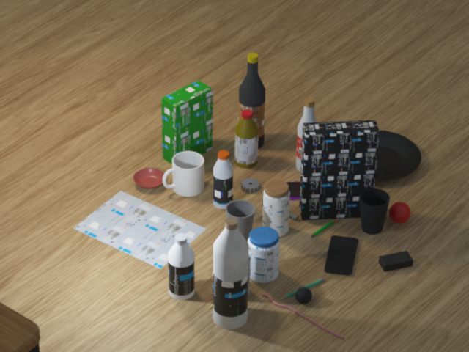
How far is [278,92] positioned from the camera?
4926 mm

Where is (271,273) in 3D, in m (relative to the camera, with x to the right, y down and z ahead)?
(0.096, 0.255, 4.177)

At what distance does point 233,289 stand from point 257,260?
19.7 centimetres

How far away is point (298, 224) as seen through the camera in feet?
14.421

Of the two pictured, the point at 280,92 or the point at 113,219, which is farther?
the point at 280,92

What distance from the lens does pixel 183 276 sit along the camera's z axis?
4090 mm

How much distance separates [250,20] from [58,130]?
0.863m

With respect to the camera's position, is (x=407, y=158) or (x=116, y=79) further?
(x=116, y=79)

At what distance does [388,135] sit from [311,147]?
0.514m

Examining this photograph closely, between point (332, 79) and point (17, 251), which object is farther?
point (332, 79)

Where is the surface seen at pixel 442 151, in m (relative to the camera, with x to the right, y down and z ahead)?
(0.606, -0.072, 4.682)

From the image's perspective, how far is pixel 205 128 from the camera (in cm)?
461.4

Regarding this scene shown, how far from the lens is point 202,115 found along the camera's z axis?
4578 mm

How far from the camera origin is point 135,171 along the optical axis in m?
4.587

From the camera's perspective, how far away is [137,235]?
4348 mm

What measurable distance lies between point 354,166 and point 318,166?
0.321ft

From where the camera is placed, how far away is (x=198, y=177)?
175.92 inches
